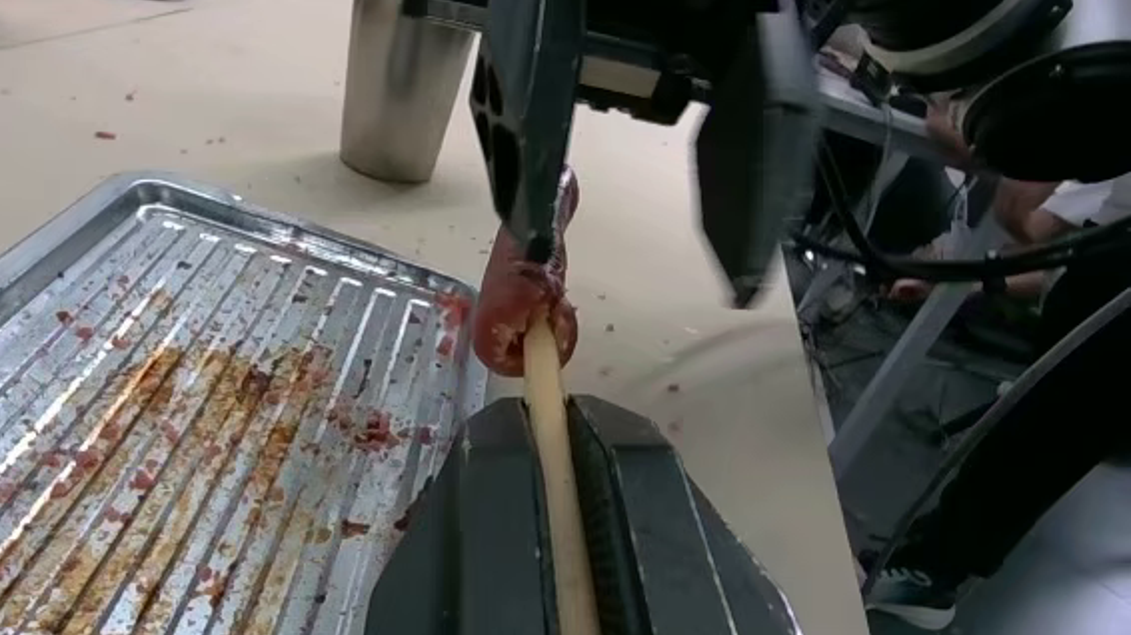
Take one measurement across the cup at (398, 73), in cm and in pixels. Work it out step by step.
True span: about 5.4 cm
Edge pixels: (346, 68), (460, 80)
Apparent span = sqrt((460 - 346)^2 + (80 - 68)^2) = 115 px
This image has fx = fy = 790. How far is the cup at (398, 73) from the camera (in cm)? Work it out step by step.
Distance = focal length * true span / apparent span = 790 * 5.4 / 115 = 37.1 cm
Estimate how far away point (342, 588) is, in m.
0.171
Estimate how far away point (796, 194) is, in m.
0.110
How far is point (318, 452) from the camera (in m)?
0.206
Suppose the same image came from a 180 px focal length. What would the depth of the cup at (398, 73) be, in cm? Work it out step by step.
Distance = focal length * true span / apparent span = 180 * 5.4 / 115 = 8.5 cm
